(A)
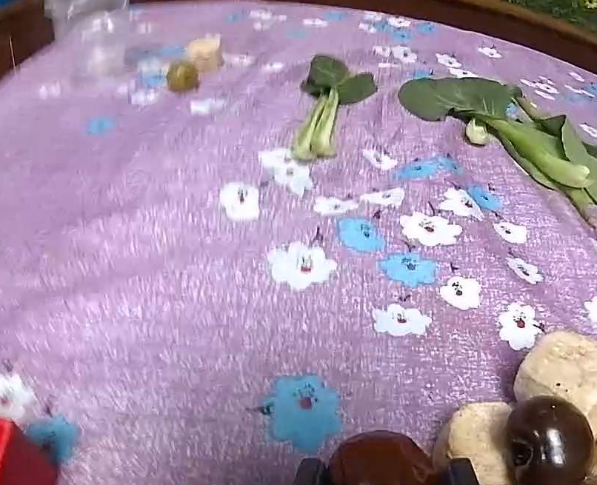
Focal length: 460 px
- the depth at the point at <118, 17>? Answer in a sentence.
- It's 321 millimeters away.
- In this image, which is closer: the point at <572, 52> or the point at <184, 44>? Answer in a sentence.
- The point at <184, 44> is closer.
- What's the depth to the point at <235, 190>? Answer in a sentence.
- The point at <235, 190> sits about 221 millimeters away.
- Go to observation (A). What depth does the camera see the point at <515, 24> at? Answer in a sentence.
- I'd estimate 1051 millimeters.
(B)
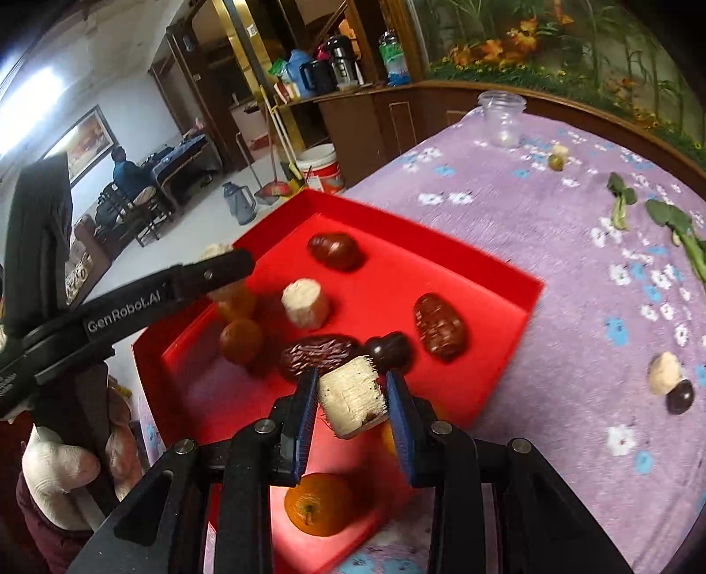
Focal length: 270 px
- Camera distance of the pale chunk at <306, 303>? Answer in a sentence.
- It's 170 millimeters away.
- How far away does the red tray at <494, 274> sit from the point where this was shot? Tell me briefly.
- Depth: 162 millimeters.
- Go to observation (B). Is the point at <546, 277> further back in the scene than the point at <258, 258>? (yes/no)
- No.
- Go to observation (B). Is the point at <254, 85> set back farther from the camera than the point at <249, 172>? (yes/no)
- No.
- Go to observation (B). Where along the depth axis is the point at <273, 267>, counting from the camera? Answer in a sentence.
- It's about 243 millimeters away.
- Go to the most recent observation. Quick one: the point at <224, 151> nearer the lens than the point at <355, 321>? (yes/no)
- No.
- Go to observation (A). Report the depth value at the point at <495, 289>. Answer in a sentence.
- The depth is 179 millimeters.
